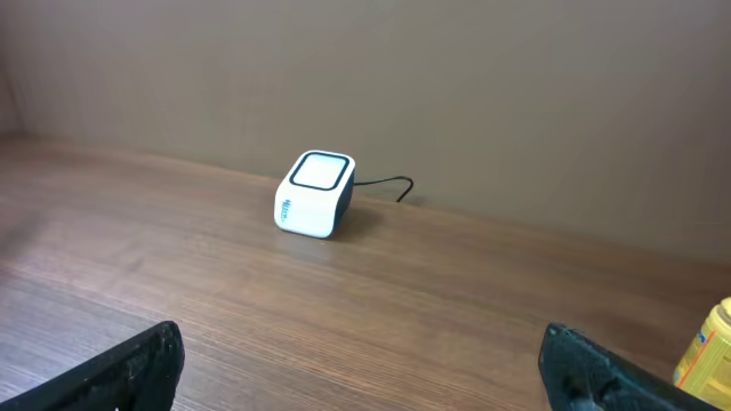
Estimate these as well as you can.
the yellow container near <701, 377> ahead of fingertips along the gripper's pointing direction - 14.7 cm
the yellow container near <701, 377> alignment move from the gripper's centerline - 27.9 cm right / 18.5 cm down
